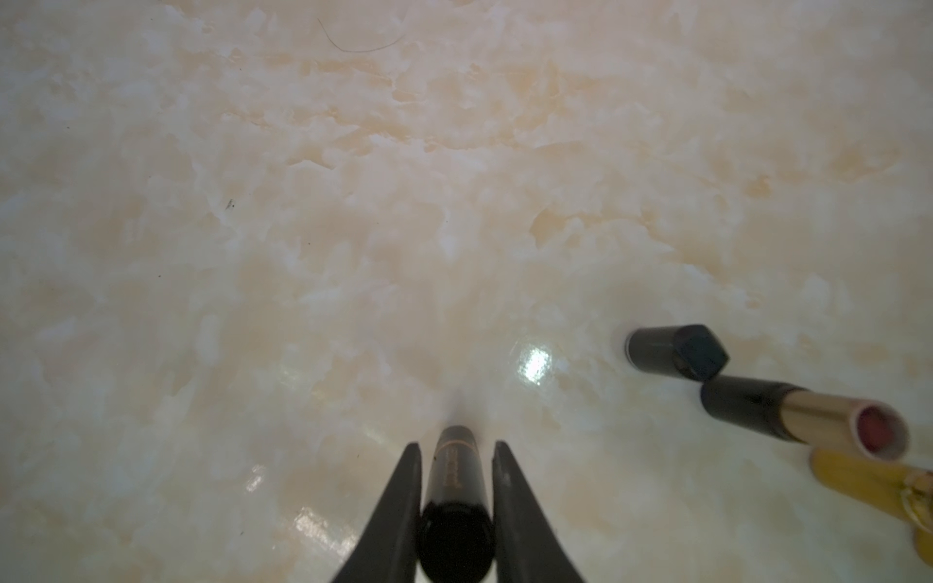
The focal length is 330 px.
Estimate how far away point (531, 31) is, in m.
0.195
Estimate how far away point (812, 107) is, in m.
0.180
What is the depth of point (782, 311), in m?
0.162
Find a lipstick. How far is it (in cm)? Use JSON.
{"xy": [772, 397], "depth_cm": 12.4}
